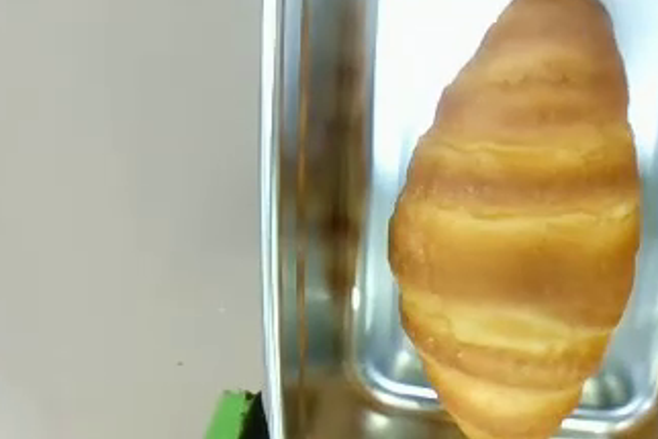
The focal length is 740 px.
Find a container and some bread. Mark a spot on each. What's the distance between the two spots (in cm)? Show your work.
Container: at (272, 209), depth ~ 17.5 cm
Bread: at (518, 235), depth ~ 18.0 cm
Difference in the image plane ~ 6.0 cm
Depth difference = 18.0 - 17.5 = 0.5 cm
Straight-line distance = sqrt(difference in the image plane**2 + depth difference**2) = sqrt(6.0**2 + 0.5**2) = 6.0 cm
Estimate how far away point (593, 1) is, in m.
0.185
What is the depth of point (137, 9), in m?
0.220
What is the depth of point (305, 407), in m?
0.213
